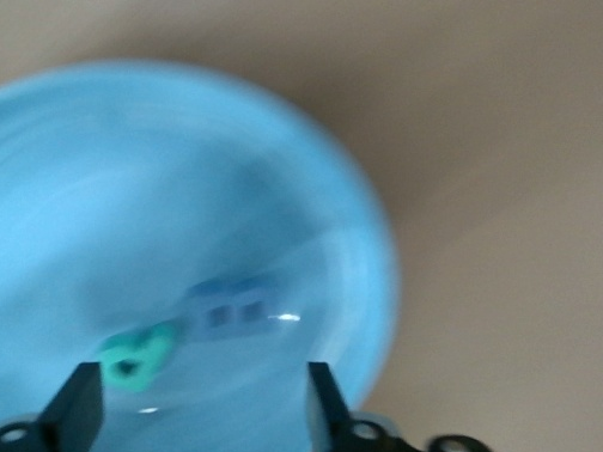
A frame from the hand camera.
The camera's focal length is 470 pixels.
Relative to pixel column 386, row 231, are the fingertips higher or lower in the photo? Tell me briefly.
In the photo, the fingertips appear lower than pixel column 386, row 231.
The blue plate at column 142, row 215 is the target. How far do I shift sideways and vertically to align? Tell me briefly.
I'd say 2.4 cm left and 5.7 cm up.
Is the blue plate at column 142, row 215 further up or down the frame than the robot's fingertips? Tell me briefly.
The blue plate at column 142, row 215 is further up in the frame.
